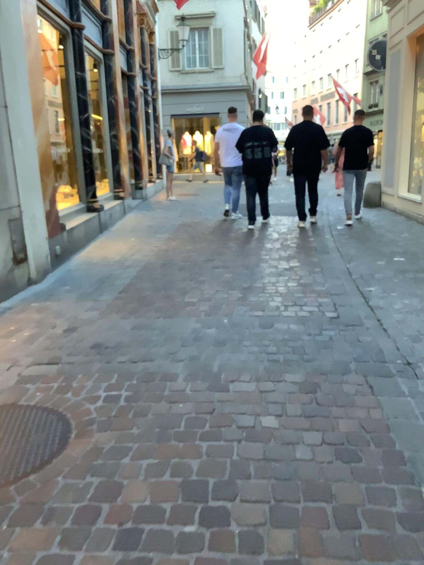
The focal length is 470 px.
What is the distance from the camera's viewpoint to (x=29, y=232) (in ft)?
14.8

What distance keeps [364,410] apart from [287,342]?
885 mm

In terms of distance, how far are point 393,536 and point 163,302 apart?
270 centimetres

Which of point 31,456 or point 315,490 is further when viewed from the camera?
point 31,456

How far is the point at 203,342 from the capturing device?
3123 mm

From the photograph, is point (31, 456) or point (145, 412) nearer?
point (31, 456)

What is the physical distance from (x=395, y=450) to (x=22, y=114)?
4.06 m

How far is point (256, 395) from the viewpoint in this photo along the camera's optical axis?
7.93ft

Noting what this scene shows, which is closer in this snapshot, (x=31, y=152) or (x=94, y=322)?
(x=94, y=322)

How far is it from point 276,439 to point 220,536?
574mm

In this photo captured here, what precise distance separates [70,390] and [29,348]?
30.3 inches

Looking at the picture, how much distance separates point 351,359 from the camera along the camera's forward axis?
2.78 metres

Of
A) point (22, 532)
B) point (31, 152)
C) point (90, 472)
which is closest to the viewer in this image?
point (22, 532)

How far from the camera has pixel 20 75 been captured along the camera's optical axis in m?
4.27

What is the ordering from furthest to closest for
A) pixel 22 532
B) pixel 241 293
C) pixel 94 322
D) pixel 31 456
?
pixel 241 293 → pixel 94 322 → pixel 31 456 → pixel 22 532

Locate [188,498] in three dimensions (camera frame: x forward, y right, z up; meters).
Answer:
(1.70, -0.08, -0.80)

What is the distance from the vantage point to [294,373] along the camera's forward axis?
2.64m

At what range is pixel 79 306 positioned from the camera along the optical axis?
3955mm

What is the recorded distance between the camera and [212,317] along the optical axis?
3561 millimetres

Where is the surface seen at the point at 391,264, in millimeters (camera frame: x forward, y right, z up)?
(4750, 1800, 115)

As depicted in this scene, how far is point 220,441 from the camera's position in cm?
203

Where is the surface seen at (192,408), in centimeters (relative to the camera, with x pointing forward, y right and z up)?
(231, -9, -64)

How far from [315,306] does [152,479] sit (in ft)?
7.30
